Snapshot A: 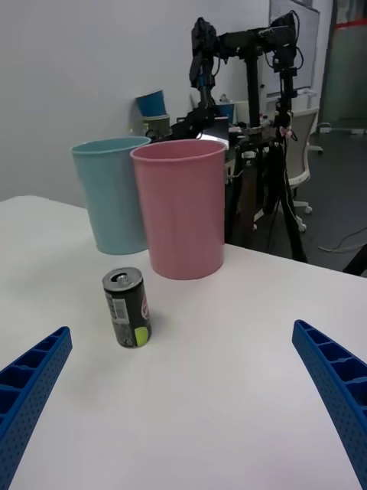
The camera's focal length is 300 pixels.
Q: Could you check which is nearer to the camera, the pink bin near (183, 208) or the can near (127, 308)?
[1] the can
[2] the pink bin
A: 1
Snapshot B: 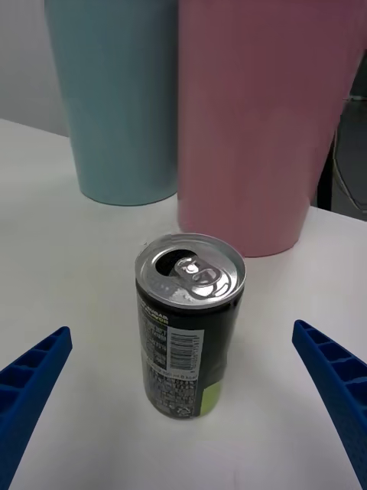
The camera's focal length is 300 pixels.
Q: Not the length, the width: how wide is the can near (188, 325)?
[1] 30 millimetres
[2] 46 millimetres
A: 2
